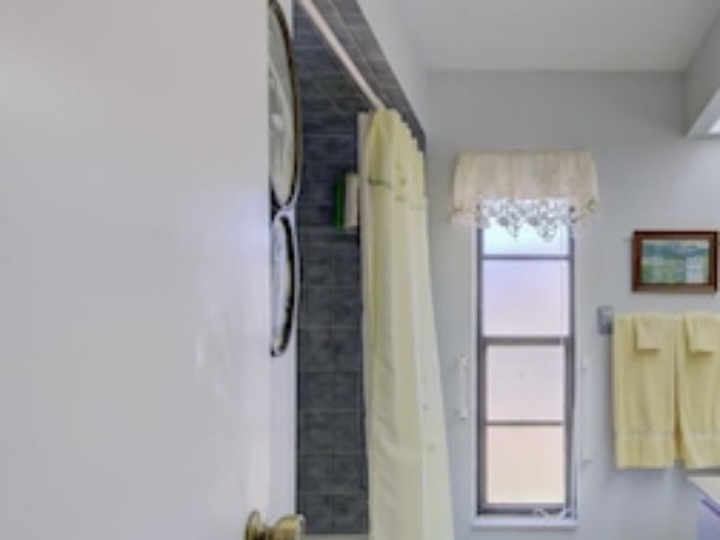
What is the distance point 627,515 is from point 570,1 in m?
2.07

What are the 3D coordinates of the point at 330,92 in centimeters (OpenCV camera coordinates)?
(-6, -63, 283)

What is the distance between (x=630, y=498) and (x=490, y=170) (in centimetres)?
153

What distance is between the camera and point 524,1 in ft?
8.48

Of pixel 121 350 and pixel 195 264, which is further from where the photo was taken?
pixel 195 264

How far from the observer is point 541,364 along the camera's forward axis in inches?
125

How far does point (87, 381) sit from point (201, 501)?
0.22 meters

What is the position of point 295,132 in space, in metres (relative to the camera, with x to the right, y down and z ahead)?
(-0.11, -0.28, 1.66)

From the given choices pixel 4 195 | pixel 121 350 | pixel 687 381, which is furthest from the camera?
pixel 687 381

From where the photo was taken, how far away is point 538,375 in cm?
318

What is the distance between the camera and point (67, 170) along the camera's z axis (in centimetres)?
61

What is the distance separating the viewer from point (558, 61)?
121 inches

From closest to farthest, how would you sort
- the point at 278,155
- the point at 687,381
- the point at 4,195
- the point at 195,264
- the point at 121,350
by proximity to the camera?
the point at 4,195 < the point at 121,350 < the point at 195,264 < the point at 278,155 < the point at 687,381

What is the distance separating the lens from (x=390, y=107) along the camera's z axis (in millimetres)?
2874

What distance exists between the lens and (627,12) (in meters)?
2.58

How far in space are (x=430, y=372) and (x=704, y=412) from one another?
46.5 inches

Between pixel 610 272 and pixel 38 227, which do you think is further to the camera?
pixel 610 272

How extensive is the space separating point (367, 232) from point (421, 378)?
55cm

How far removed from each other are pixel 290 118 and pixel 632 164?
1.95 m

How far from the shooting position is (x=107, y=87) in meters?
0.67

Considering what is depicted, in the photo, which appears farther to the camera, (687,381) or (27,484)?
(687,381)

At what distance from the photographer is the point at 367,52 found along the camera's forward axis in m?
2.41

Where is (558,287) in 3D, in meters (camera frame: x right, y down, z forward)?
(0.90, 0.08, 3.18)
